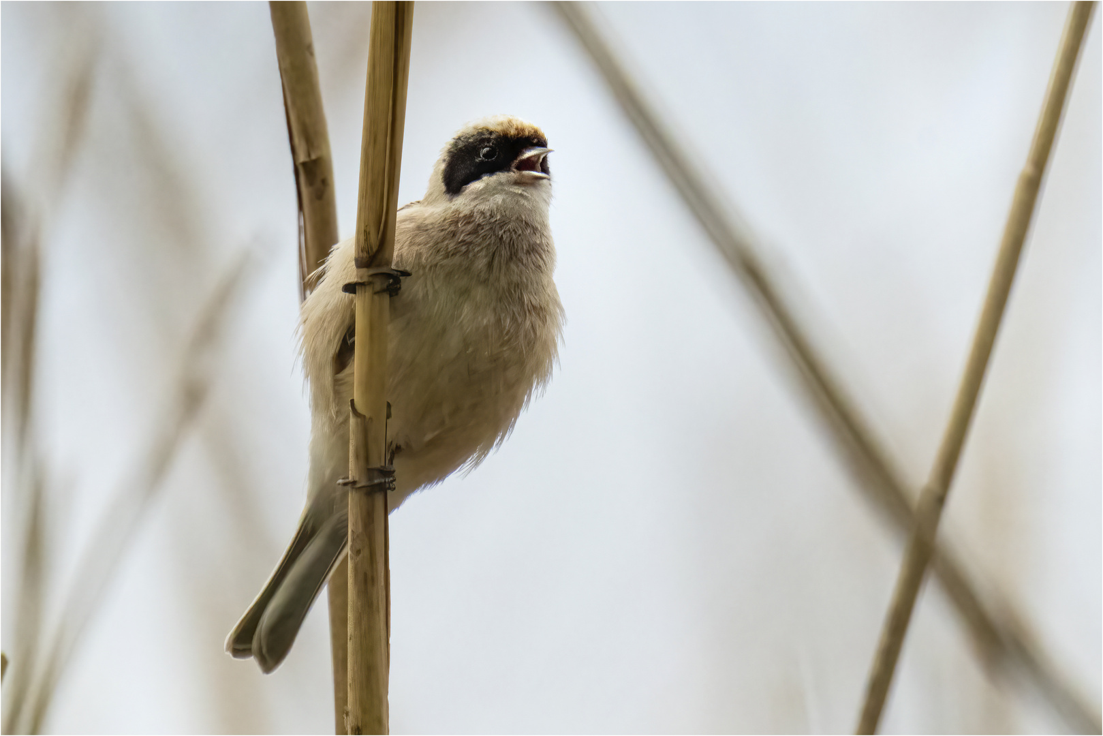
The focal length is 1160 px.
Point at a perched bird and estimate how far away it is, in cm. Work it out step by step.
Pixel: (434, 350)
Edge pixels: (261, 668), (539, 133)
Size in the image = sqrt((539 - 261)**2 + (668 - 133)**2) = 603 px
Real size ~ 10.0 cm
Depth = focal length * real size / size in the image = 1160 * 10.0 / 603 = 19.2 cm
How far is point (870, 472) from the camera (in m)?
0.154
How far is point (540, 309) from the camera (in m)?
0.196
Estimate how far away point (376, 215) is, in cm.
13.4
